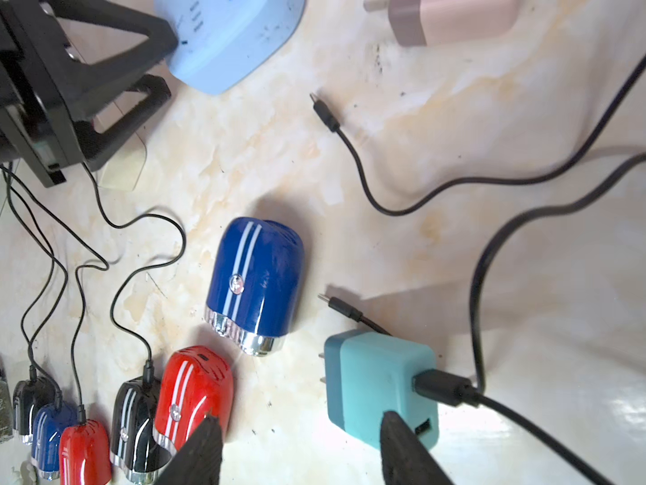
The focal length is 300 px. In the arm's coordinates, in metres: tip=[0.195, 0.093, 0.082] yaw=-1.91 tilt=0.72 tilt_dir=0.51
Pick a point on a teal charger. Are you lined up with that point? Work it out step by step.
Teal charger: pixel (379, 383)
Spot straight below the gripper: (361, 381)
Gap right in the picture ≈ 0.008 m
Gap up in the picture ≈ 0.001 m
Picture right, in the arm's axes = (cos(yaw), sin(yaw)) = (cos(-1.91), sin(-1.91)) = (-0.333, -0.943)
Picture up, in the arm's axes = (-sin(yaw), cos(yaw)) = (0.943, -0.333)
Move = gap right * picture right + gap up * picture up = 0.008 * (-0.333, -0.943) + 0.001 * (0.943, -0.333) = (-0.002, -0.008) m
Target = tip + move = (0.195, 0.093) + (-0.002, -0.008) = (0.193, 0.085) m
Length of the move = sqrt((-0.002)^2 + (-0.008)^2) = 0.008 m
Lined up (within 0.02 m)? 0.008 < 0.02, so yes
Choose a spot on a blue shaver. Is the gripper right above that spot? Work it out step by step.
Blue shaver: pixel (260, 280)
Spot straight below the gripper: (361, 381)
Gap right in the picture ≈ -0.056 m
Gap up in the picture ≈ 0.039 m
Picture right, in the arm's axes = (cos(yaw), sin(yaw)) = (cos(-1.91), sin(-1.91)) = (-0.333, -0.943)
Picture up, in the arm's axes = (-sin(yaw), cos(yaw)) = (0.943, -0.333)
Move = gap right * picture right + gap up * picture up = -0.056 * (-0.333, -0.943) + 0.039 * (0.943, -0.333) = (0.055, 0.040) m
Target = tip + move = (0.195, 0.093) + (0.055, 0.040) = (0.250, 0.133) m
Length of the move = sqrt(0.055^2 + 0.040^2) = 0.068 m
Lined up (within 0.02 m)? 0.068 >= 0.02, so no
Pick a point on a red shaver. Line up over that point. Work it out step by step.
Red shaver: pixel (193, 393)
Spot straight below the gripper: (361, 381)
Gap right in the picture ≈ -0.115 m
Gap up in the picture ≈ -0.032 m
Picture right, in the arm's axes = (cos(yaw), sin(yaw)) = (cos(-1.91), sin(-1.91)) = (-0.333, -0.943)
Picture up, in the arm's axes = (-sin(yaw), cos(yaw)) = (0.943, -0.333)
Move = gap right * picture right + gap up * picture up = -0.115 * (-0.333, -0.943) + (-0.032) * (0.943, -0.333) = (0.008, 0.119) m
Target = tip + move = (0.195, 0.093) + (0.008, 0.119) = (0.203, 0.212) m
Length of the move = sqrt(0.008^2 + 0.119^2) = 0.119 m
Lined up to begin with (within 0.02 m)? 0.119 >= 0.02, so no
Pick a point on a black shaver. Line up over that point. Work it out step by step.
Black shaver: pixel (134, 421)
Spot straight below the gripper: (361, 381)
Gap right in the picture ≈ -0.184 m
Gap up in the picture ≈ -0.069 m
Picture right, in the arm's axes = (cos(yaw), sin(yaw)) = (cos(-1.91), sin(-1.91)) = (-0.333, -0.943)
Picture up, in the arm's axes = (-sin(yaw), cos(yaw)) = (0.943, -0.333)
Move = gap right * picture right + gap up * picture up = -0.184 * (-0.333, -0.943) + (-0.069) * (0.943, -0.333) = (-0.004, 0.196) m
Target = tip + move = (0.195, 0.093) + (-0.004, 0.196) = (0.191, 0.289) m
Length of the move = sqrt((-0.004)^2 + 0.196^2) = 0.196 m
Lined up to begin with (within 0.02 m)? 0.196 >= 0.02, so no
